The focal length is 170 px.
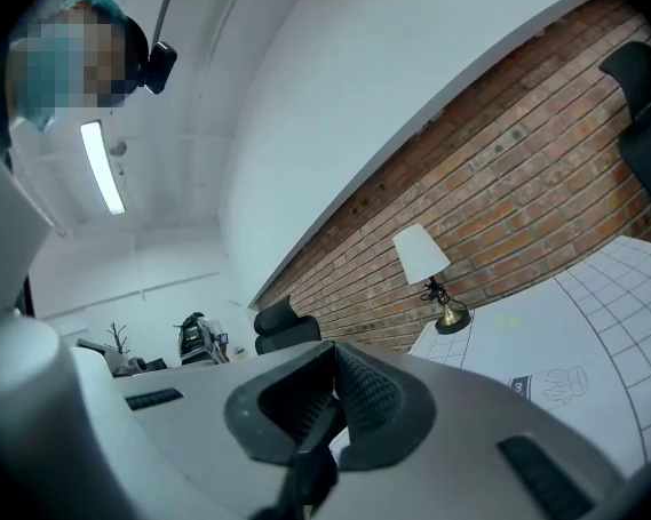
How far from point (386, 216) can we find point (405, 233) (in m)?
0.235

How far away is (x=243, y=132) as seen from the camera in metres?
1.460

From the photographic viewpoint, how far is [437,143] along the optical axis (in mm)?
502

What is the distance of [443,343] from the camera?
44.0 cm

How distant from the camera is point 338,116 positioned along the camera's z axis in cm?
64.1

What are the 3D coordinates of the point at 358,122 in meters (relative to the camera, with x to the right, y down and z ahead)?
(0.127, -0.553, 0.581)

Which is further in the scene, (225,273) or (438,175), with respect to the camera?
(225,273)

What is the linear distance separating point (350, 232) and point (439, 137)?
0.603 metres

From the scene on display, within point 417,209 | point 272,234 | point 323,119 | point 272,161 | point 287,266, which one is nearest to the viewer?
point 417,209

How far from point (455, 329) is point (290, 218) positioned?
40.56 inches

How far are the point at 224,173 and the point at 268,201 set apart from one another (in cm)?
150.8

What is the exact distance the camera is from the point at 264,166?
121.7 centimetres

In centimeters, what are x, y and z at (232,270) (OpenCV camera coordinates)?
(-153.8, 17.0, 269.6)

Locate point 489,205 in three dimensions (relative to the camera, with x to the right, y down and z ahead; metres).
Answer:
(0.548, -0.187, 0.430)

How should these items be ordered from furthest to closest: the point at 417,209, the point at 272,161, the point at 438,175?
the point at 272,161, the point at 417,209, the point at 438,175

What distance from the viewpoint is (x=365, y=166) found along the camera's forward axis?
621 mm

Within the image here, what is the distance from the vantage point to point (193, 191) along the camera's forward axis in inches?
83.16

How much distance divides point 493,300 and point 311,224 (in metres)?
0.898

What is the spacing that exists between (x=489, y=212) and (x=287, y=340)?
111.4 centimetres

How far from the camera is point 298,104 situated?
807 mm

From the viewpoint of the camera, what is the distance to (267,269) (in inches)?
60.82

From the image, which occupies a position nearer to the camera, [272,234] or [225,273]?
[272,234]

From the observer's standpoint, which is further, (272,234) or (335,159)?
(272,234)
